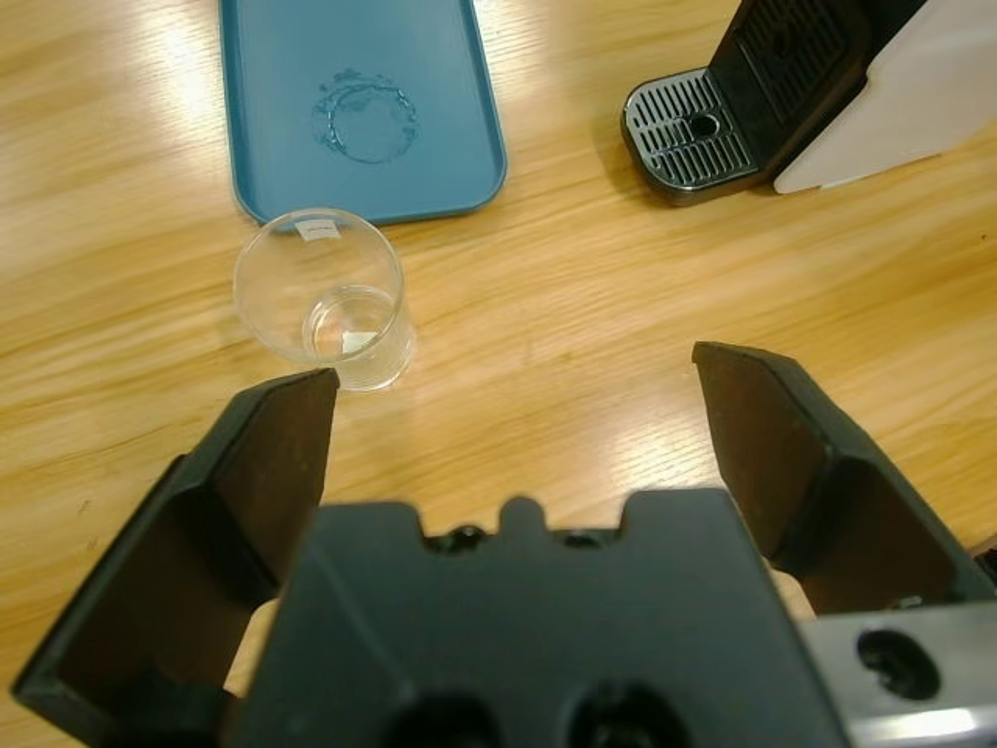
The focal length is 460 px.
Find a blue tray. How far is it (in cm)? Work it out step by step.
Pixel: (362, 103)
Edges: (228, 111), (494, 111)
Apparent span = 494 - 228 = 266 px
Physical span ≈ 17.1 cm
Distance = focal length · physical span / apparent span = 460 · 17.1 / 266 = 29.6 cm
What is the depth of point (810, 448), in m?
0.076
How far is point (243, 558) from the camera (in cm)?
8.1
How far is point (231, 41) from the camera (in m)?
0.303
